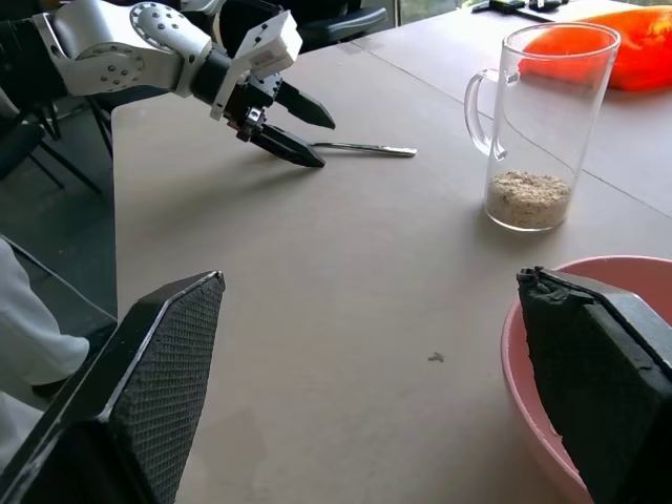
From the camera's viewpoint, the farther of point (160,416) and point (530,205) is point (530,205).
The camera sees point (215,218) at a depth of 37.7 centimeters.
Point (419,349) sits 25.5 centimeters from the camera.
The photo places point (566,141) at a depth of 27.4 centimeters.
